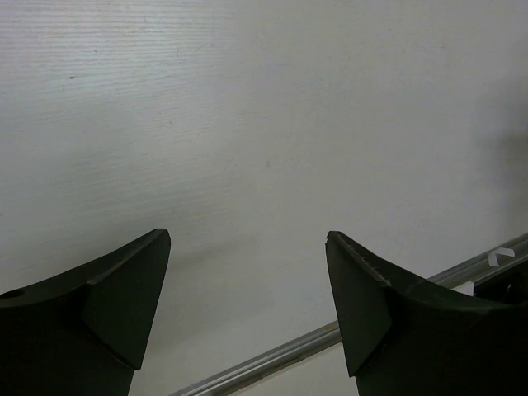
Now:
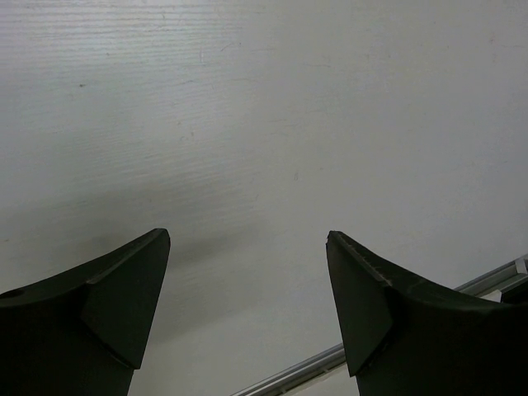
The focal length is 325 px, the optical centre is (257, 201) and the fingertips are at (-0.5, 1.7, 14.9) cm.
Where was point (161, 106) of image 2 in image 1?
[144, 98]
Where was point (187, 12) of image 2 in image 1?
[165, 17]
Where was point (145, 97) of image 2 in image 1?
[129, 89]
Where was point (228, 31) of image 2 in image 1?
[202, 34]
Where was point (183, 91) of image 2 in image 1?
[163, 84]
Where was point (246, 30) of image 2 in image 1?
[218, 33]
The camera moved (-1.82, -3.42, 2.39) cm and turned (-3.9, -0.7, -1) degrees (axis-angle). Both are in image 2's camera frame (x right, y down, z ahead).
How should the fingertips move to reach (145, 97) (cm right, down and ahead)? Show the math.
In image 1: (129, 89)
Lens distortion: small
Corrected for the turn = (129, 89) rotated by (3.9, 0.7, 1) degrees = (132, 62)
Shift in y = 62 - 97 = -35 px
Pixels from centre = 62 - 201 = -139 px
Depth = (focal length · move down - pixels from centre · move ahead) / shift = (325 · (-3.42) - (-139) · 2.39) / (-35) = (-1111.5 - (-332.21)) / (-35) = -779.29 / (-35) = 22.3 cm
Right of the camera = (x - centre x) · depth / focal length = (145 - 257) · 22.3 / 325 = -7.7 cm
Down from the camera = (y - centre y) · depth / focal length = (97 - 201) · 22.3 / 325 = -7.1 cm
From the fingertips = (right, down, depth) - fingertips = (-7.7, -7.1, 22.3) - (-0.5, 1.7, 14.9) = (-7.2, -8.8, 7.4) cm
Between the fingers? no
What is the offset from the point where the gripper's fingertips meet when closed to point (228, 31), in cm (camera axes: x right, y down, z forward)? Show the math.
In image 1: (202, 34)
Lens distortion: small
Corrected for the turn = (202, 34) rotated by (3.9, 0.7, 1) degrees = (207, 4)
Shift in y = 4 - 31 = -27 px
Pixels from centre = 4 - 201 = -197 px
Depth = (focal length · move down - pixels from centre · move ahead) / shift = (325 · (-3.42) - (-197) · 2.39) / (-27) = (-1111.5 - (-470.83)) / (-27) = -640.67 / (-27) = 23.7 cm
Right of the camera = (x - centre x) · depth / focal length = (228 - 257) · 23.7 / 325 = -2.1 cm
Down from the camera = (y - centre y) · depth / focal length = (31 - 201) · 23.7 / 325 = -12.4 cm
From the fingertips = (right, down, depth) - fingertips = (-2.1, -12.4, 23.7) - (-0.5, 1.7, 14.9) = (-1.6, -14.1, 8.8) cm
Between the fingers? no
